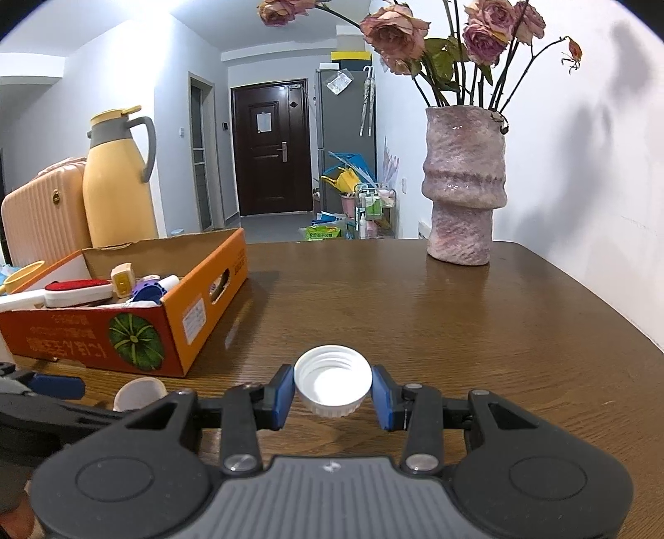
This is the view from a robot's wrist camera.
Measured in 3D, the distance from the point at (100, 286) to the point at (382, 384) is 42.1 cm.
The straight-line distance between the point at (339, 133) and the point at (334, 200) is 67.3 cm.
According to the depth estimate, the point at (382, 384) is 11.4 cm from the camera.
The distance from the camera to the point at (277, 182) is 441.0 cm.
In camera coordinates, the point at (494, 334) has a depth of 27.8 cm.
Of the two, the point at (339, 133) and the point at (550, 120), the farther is the point at (339, 133).
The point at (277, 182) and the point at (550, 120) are 445.4 cm apart.
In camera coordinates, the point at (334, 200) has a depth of 294.1 cm.
